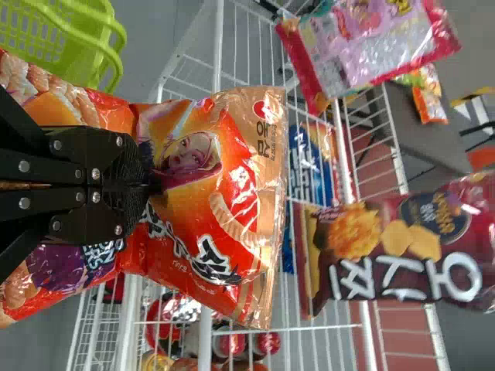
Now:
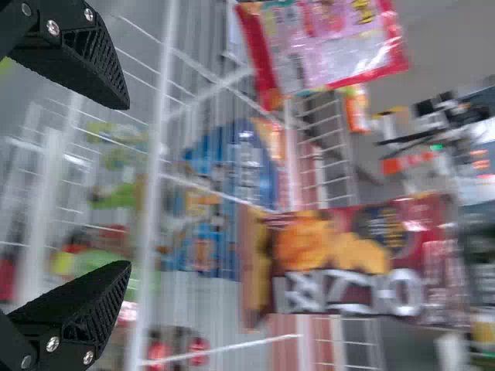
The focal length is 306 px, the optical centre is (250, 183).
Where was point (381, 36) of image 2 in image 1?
[423, 23]
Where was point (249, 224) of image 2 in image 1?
[304, 220]
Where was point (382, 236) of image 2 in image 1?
[435, 221]
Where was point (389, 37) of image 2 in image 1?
[432, 22]
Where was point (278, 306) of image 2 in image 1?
[334, 293]
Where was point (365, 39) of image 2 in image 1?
[405, 29]
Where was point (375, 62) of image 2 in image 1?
[420, 49]
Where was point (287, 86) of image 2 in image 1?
[330, 89]
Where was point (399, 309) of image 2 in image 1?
[456, 293]
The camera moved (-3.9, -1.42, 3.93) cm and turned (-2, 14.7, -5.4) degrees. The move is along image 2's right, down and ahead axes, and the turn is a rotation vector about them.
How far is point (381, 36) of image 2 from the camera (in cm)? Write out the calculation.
In image 1: (423, 23)
Lens distortion: small
Without the rotation = (423, 23) rotated by (2, -14.7, 5.4) degrees = (346, 39)
Disparity in x = 346 - 381 = -35 px
Pixels from centre = 346 - 250 = 96 px
Depth = (focal length × move right - pixels from centre × move ahead) / disparity = (306 × (-3.9) - 96 × 3.93) / (-35) = (-1193.4 - 377.28) / (-35) = -1570.68 / (-35) = 44.9 cm
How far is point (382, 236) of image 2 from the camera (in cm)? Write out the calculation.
In image 1: (435, 221)
Lens distortion: small
Without the rotation = (435, 221) rotated by (2, -14.7, 5.4) degrees = (337, 219)
Disparity in x = 337 - 382 = -45 px
Pixels from centre = 337 - 250 = 87 px
Depth = (focal length × move right - pixels from centre × move ahead) / disparity = (306 × (-3.9) - 87 × 3.93) / (-45) = (-1193.4 - 341.91) / (-45) = -1535.31 / (-45) = 34.1 cm
